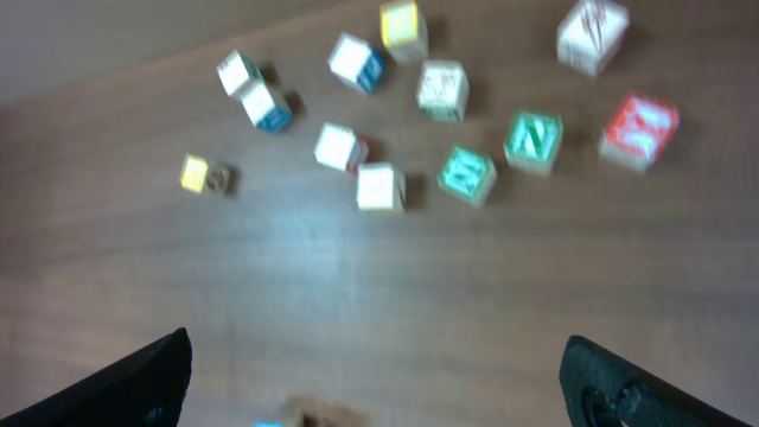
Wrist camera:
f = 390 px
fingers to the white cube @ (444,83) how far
24 centimeters.
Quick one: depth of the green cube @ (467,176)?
27 centimeters.
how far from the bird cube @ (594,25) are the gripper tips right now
26 centimeters.
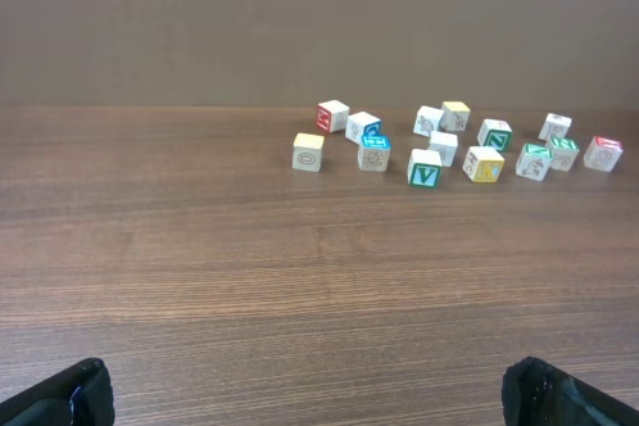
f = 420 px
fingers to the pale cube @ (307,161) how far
38 centimeters.
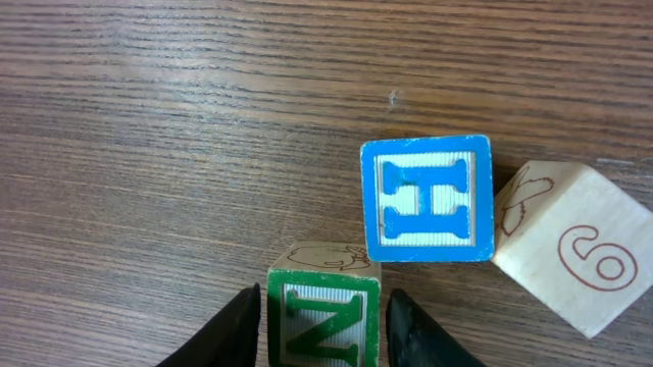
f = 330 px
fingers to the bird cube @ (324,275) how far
2 centimeters.
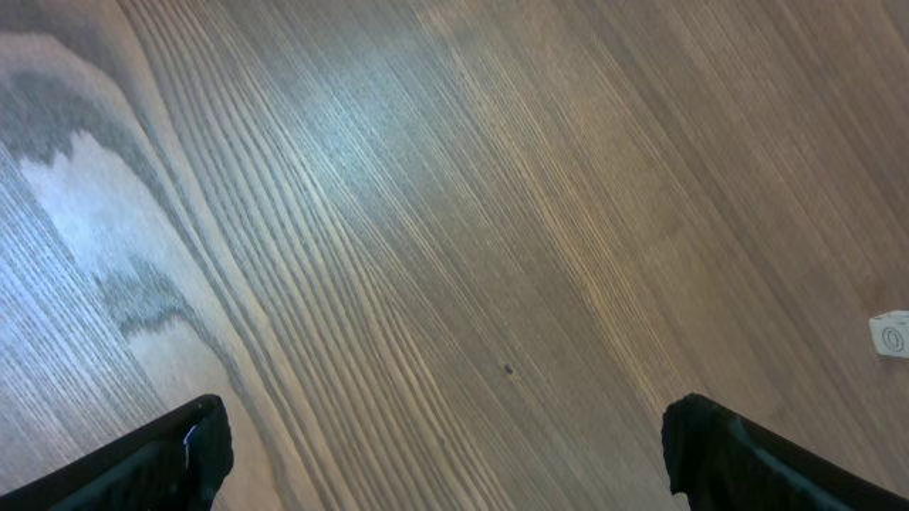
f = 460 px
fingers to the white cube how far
44 centimeters.
